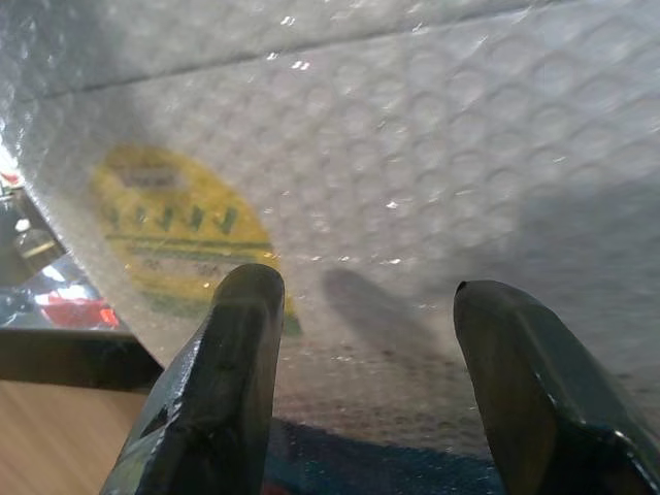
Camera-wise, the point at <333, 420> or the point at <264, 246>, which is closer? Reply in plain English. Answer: The point at <264, 246> sits closer.
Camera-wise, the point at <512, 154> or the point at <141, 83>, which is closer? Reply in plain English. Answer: The point at <512, 154> sits closer.
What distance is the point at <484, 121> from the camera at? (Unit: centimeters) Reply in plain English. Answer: I'd say 9.4 cm.
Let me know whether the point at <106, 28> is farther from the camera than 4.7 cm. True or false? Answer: true
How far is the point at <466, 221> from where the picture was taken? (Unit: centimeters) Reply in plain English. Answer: Approximately 10.9 cm.
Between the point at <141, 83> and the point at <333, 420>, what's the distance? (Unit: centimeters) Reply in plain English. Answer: Straight line: 15.8 cm.
